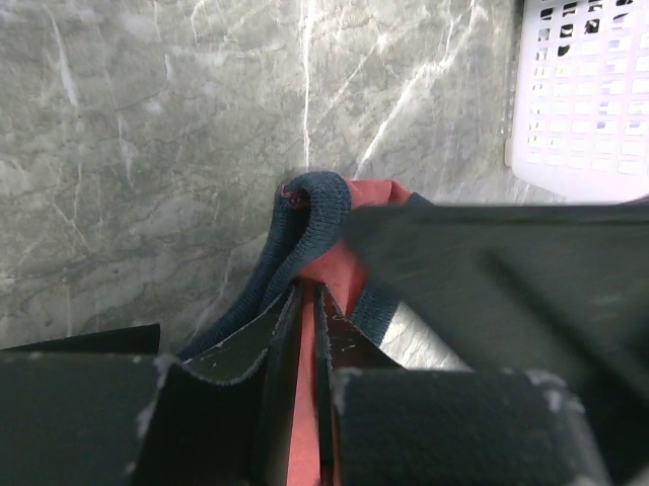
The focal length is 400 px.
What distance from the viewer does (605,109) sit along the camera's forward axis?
8.54 inches

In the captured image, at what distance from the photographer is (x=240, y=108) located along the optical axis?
0.401 feet

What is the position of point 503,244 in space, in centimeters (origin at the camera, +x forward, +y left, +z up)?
(8.9, -4.0, 0.0)

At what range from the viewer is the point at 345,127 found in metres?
0.16

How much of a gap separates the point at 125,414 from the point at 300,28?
0.13 meters

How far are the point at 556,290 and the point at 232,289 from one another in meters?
0.09

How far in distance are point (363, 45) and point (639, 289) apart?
0.13m

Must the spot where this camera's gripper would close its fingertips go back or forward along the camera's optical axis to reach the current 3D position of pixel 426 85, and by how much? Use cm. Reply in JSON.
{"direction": "forward", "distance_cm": 4.4}

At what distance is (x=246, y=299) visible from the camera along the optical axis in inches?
5.30

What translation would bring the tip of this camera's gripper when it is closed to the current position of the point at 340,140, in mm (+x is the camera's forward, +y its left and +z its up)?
(8, -13, 59)

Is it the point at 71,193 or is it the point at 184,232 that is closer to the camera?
the point at 71,193

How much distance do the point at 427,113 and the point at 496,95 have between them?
0.09 m

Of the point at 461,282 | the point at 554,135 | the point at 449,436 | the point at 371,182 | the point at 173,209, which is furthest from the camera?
the point at 554,135

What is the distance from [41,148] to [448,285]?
9.7 cm

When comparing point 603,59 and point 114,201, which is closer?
point 114,201

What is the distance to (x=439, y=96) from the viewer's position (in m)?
0.20

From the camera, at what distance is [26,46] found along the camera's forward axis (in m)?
0.08

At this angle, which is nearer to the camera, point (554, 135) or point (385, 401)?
point (385, 401)

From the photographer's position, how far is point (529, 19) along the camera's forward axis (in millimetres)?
240

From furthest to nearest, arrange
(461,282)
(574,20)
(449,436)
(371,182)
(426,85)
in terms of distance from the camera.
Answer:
1. (574,20)
2. (426,85)
3. (371,182)
4. (461,282)
5. (449,436)

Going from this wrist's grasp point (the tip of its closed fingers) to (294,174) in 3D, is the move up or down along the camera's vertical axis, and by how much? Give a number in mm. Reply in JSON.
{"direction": "up", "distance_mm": 43}

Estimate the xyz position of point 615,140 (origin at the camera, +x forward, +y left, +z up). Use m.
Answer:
(0.217, -0.162, 0.058)

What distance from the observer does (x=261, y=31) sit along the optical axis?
12.2 centimetres

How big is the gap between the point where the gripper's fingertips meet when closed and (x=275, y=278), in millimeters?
19

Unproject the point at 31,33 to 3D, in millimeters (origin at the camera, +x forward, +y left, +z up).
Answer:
(83, 61, 45)

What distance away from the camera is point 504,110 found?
267 millimetres
